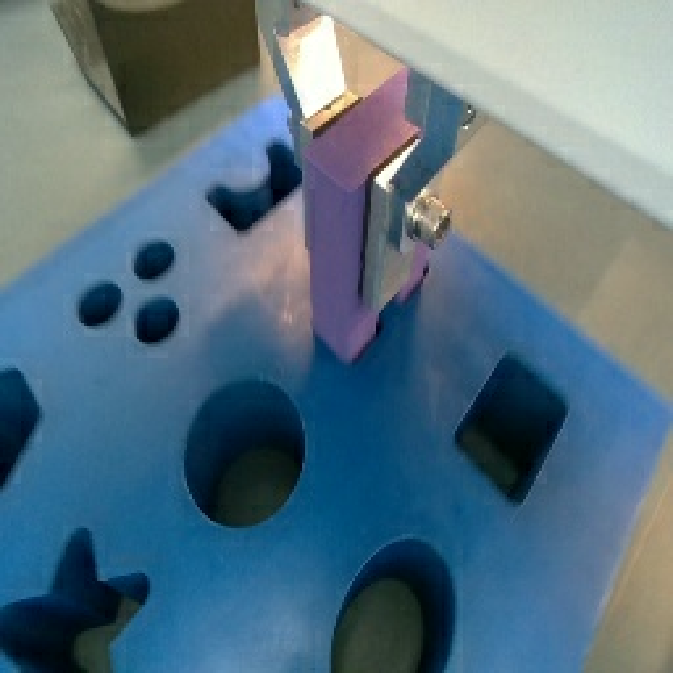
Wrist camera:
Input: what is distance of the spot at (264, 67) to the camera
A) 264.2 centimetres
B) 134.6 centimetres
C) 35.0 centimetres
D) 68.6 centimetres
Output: C)
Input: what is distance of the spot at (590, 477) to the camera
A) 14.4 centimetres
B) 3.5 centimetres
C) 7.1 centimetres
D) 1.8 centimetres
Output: A)
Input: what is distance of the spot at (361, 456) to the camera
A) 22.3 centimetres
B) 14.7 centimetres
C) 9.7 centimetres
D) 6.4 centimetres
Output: B)
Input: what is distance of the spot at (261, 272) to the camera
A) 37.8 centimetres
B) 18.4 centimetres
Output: B)
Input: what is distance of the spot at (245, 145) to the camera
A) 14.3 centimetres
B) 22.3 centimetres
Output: B)
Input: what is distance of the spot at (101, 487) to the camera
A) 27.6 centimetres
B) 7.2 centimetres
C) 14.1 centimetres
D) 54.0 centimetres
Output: C)
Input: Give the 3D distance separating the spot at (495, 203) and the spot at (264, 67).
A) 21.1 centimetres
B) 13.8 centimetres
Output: A)
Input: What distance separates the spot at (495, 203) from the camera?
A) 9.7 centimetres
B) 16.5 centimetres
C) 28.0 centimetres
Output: C)
